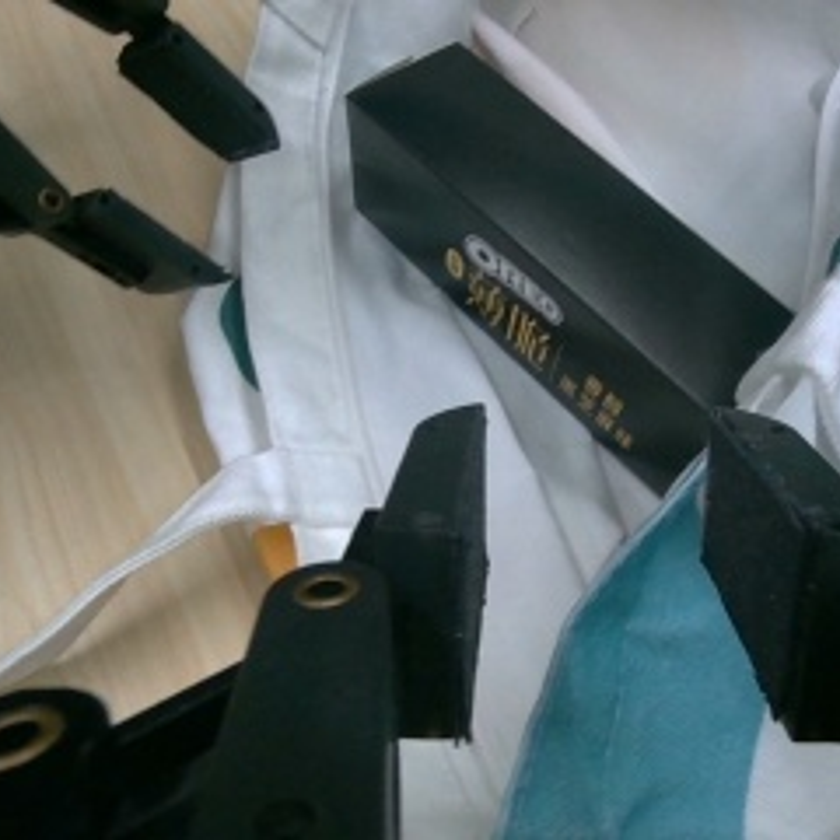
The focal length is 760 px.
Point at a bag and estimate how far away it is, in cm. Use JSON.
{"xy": [747, 99], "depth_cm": 29.7}
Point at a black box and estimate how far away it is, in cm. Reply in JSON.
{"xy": [631, 320], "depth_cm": 21.2}
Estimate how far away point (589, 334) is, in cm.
22.0
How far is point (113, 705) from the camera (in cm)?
20.1
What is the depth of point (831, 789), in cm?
19.0
